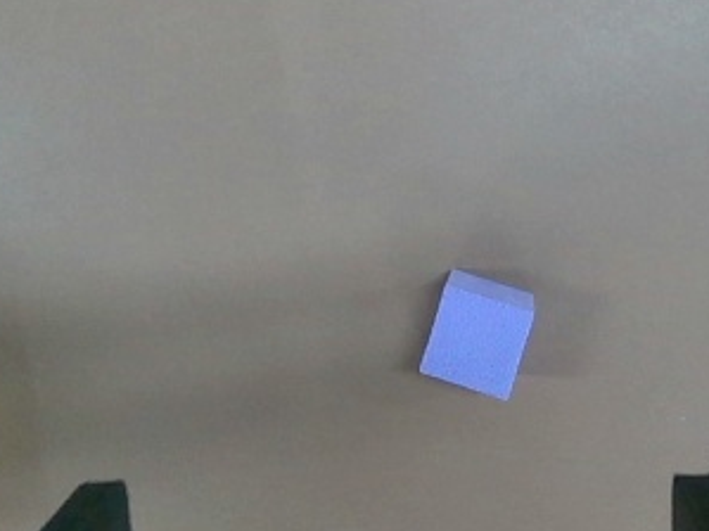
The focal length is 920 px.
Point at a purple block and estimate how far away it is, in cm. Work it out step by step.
Position in the image: (475, 344)
Edge pixels: (464, 385), (495, 283)
Apparent span = sqrt((495 - 464)^2 + (385 - 283)^2) = 107 px
True span ≈ 6.8 cm
Depth = focal length * true span / apparent span = 920 * 6.8 / 107 = 58.5 cm
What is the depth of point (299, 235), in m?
0.64
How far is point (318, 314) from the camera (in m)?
0.65
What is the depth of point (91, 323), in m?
0.66
